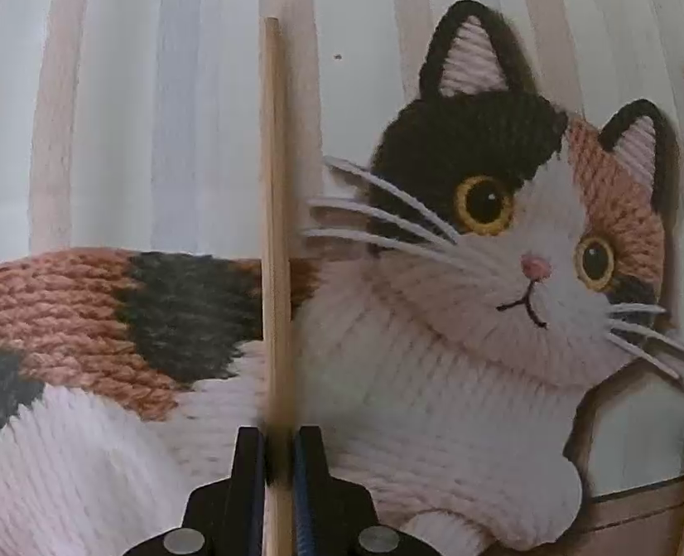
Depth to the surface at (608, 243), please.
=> 137 millimetres.
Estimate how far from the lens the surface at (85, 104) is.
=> Somewhere near 120 millimetres.
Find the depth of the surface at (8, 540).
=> 113 millimetres from the camera.
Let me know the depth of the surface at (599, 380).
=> 136 millimetres from the camera.
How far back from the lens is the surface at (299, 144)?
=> I'd say 127 millimetres.
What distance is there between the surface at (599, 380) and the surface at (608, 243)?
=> About 40 millimetres, straight-line.
